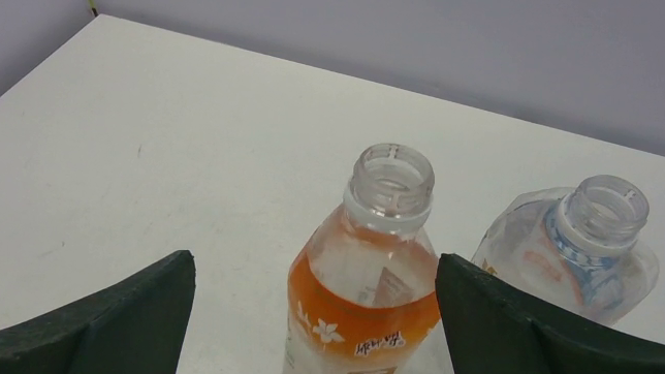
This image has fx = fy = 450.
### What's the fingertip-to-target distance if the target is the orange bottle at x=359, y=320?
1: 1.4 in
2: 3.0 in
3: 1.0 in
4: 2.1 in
1: 1.4 in

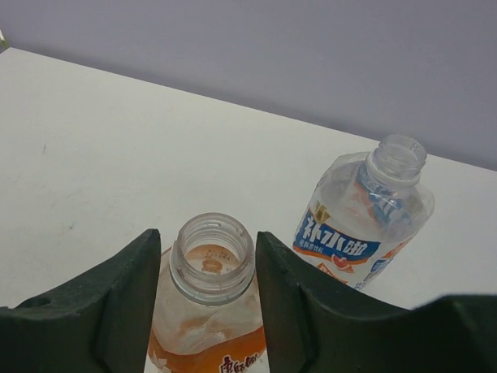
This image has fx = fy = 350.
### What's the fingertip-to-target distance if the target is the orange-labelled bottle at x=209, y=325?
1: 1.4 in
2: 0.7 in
1: 1.4 in

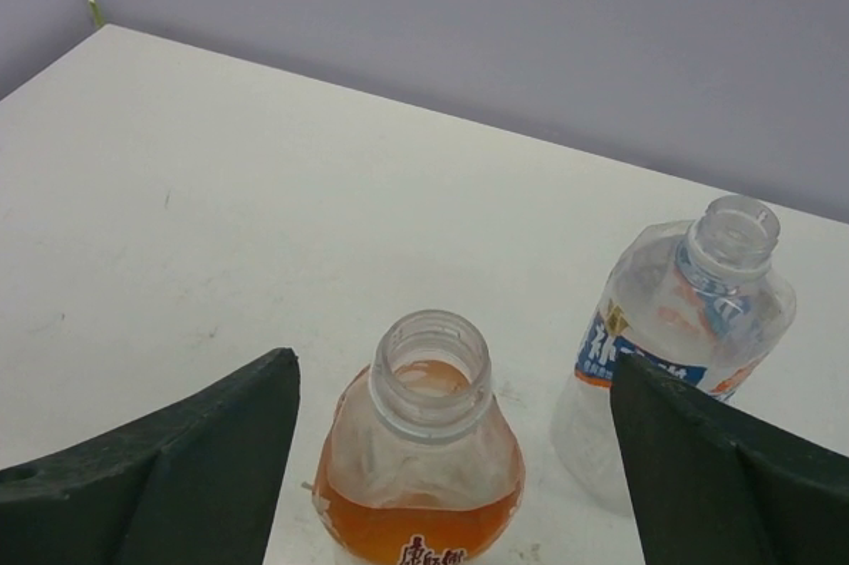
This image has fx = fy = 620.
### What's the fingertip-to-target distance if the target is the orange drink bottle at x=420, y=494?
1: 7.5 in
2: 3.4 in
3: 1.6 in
3: 1.6 in

